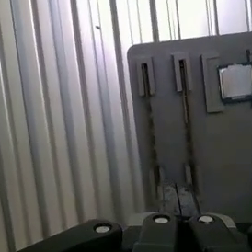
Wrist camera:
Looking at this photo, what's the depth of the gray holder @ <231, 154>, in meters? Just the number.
0.372
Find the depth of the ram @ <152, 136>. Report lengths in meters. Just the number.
0.373
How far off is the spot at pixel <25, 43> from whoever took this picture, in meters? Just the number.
0.373
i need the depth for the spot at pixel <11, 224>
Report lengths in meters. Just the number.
0.410
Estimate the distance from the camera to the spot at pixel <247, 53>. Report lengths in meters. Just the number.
0.349
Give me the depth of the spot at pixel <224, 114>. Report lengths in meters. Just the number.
0.364
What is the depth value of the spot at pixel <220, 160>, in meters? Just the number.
0.373
